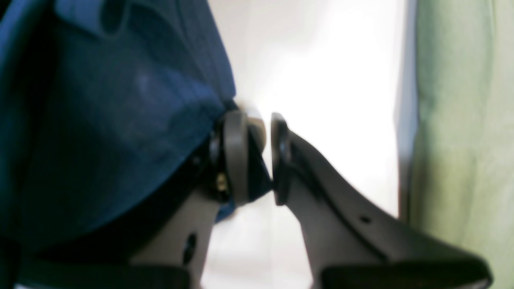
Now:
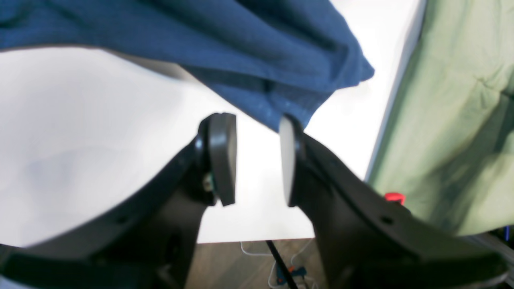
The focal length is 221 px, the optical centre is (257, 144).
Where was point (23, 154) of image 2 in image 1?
out of view
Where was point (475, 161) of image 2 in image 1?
out of view
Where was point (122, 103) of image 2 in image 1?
out of view
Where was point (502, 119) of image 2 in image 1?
out of view
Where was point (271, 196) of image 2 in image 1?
out of view
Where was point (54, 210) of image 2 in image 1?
out of view
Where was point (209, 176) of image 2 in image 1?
on the gripper
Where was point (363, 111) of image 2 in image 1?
hidden
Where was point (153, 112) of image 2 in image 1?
out of view
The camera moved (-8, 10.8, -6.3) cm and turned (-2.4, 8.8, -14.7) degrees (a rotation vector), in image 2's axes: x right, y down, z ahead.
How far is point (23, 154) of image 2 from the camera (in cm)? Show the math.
In image 1: out of view, so can't triangulate
Depth ≈ 14.8 cm
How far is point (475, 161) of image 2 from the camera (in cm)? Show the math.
In image 1: out of view, so can't triangulate
Depth ≈ 30.8 cm
